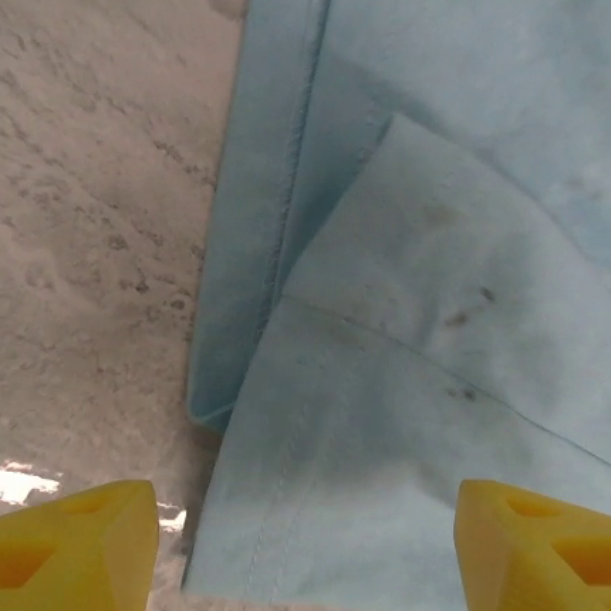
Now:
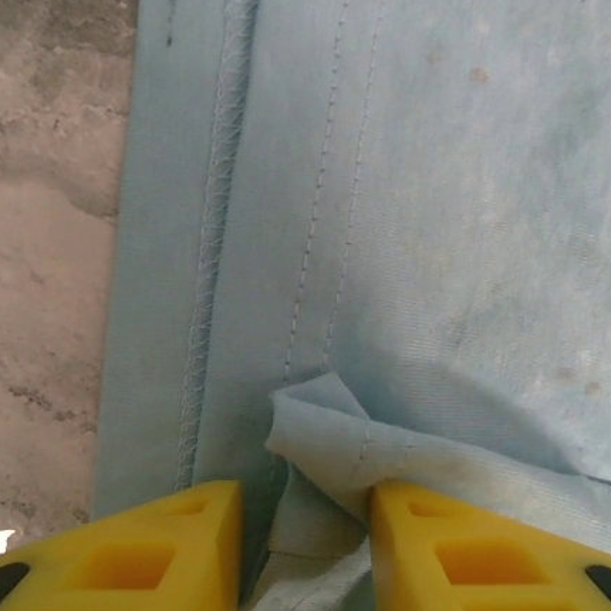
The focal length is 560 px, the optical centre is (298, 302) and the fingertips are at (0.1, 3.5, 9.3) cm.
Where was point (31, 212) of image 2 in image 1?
[181, 8]
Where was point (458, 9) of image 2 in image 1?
out of view
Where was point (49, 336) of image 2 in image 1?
[185, 104]
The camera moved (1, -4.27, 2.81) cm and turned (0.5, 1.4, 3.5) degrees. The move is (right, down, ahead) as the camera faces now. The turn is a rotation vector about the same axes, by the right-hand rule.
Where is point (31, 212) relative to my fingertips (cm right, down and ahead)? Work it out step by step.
Match in image 1: (181, 8)
Lens distortion: small
With the camera's turn undone = (181, 8) rotated by (-0.5, -1.4, -3.5) degrees = (150, 21)
Parallax in y = 21 - 212 = -191 px
Pixels from centre = 21 - 302 = -281 px
Depth = (focal length × move down - pixels from centre × move ahead) / parallax = (560 × (-4.27) - (-281) × 2.81) / (-191) = (-2391.2 - (-789.61)) / (-191) = -1601.59 / (-191) = 8.4 cm
Right of the camera = (x - centre x) × depth / focal length = (31 - 298) × 8.4 / 560 = -4.0 cm
Down from the camera = (y - centre y) × depth / focal length = (212 - 302) × 8.4 / 560 = -1.4 cm
From the fingertips = (right, down, depth) - fingertips = (-4.0, -1.4, 8.4) - (0.1, 3.5, 9.3) = (-4.1, -4.9, -0.9) cm
Would the fingertips close on that exact spot? no
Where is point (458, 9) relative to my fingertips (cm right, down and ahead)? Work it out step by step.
Match in image 1: out of view, so can't triangulate
Depth by eye ≈ 9.4 cm
Right of the camera = (x - centre x) × depth / focal length = (458 - 298) × 9.4 / 560 = 2.7 cm
Down from the camera = (y - centre y) × depth / focal length = (9 - 302) × 9.4 / 560 = -4.9 cm
From the fingertips = (right, down, depth) - fingertips = (2.7, -4.9, 9.4) - (0.1, 3.5, 9.3) = (2.6, -8.4, 0.1) cm
Would the fingertips close on that exact spot? no
